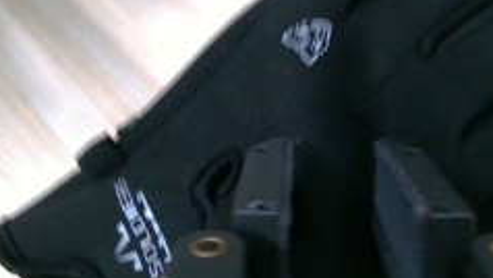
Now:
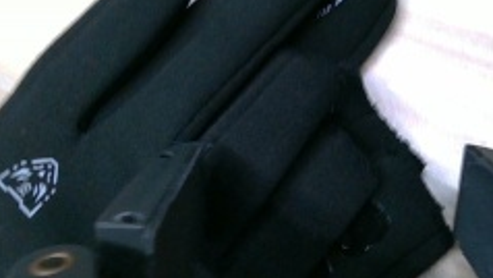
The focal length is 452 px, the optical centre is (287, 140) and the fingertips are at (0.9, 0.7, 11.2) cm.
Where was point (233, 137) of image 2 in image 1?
[479, 42]
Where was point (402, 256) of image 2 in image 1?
out of view
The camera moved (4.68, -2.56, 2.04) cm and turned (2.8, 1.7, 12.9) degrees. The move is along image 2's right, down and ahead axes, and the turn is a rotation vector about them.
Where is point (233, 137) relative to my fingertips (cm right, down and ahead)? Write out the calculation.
In image 1: (479, 42)
Lens distortion: small
With the camera's turn undone = (479, 42) rotated by (-2.8, -1.7, -12.9) degrees = (438, 28)
Disparity in x = 438 − 233 = 205 px
Pixels from centre = 438 − 287 = 151 px
Depth = (focal length × move right − pixels from centre × move ahead) ÷ disparity = (452 × 4.68 − 151 × 2.04) ÷ 205 = (2115.36 − 308.04) ÷ 205 = 1807.32 ÷ 205 = 8.8 cm
Right of the camera = (x − centre x) × depth ÷ focal length = (233 − 287) × 8.8 ÷ 452 = -1.1 cm
Down from the camera = (y − centre y) × depth ÷ focal length = (137 − 140) × 8.8 ÷ 452 = -0.1 cm
Offset = (right, down, depth) − fingertips = (-1.1, -0.1, 8.8) − (0.9, 0.7, 11.2) = (-2.0, -0.8, -2.4) cm
Would the fingertips close on that exact spot? maybe
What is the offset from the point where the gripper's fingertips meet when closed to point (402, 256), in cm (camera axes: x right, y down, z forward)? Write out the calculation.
In image 1: out of view, so can't triangulate
Depth by eye ≈ 8.7 cm
Right of the camera = (x − centre x) × depth ÷ focal length = (402 − 287) × 8.7 ÷ 452 = 2.2 cm
Down from the camera = (y − centre y) × depth ÷ focal length = (256 − 140) × 8.7 ÷ 452 = 2.2 cm
Offset = (right, down, depth) − fingertips = (2.2, 2.2, 8.7) − (0.9, 0.7, 11.2) = (1.3, 1.5, -2.5) cm
Would the fingertips close on that exact spot? maybe
